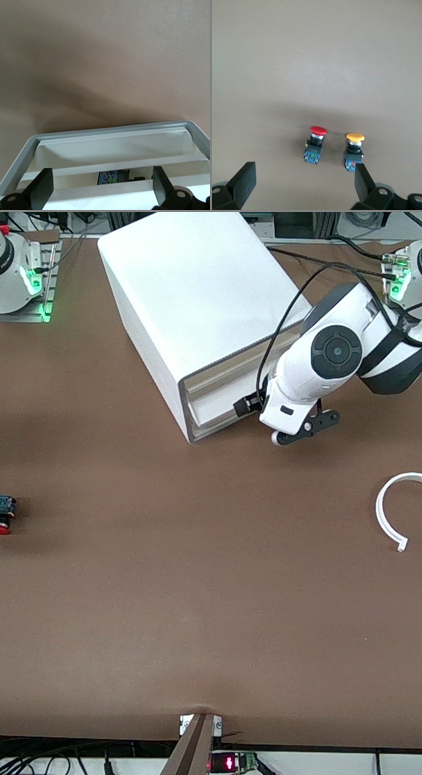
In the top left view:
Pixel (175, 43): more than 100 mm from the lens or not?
Yep

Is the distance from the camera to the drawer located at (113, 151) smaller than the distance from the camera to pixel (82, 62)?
Nope

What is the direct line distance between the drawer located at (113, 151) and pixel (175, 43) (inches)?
Approx. 7.6 in

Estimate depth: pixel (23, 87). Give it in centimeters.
Approx. 26.8 cm

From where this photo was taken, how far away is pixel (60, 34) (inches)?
Approx. 9.1 in

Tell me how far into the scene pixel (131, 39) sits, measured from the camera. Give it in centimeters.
Approx. 23.4 cm

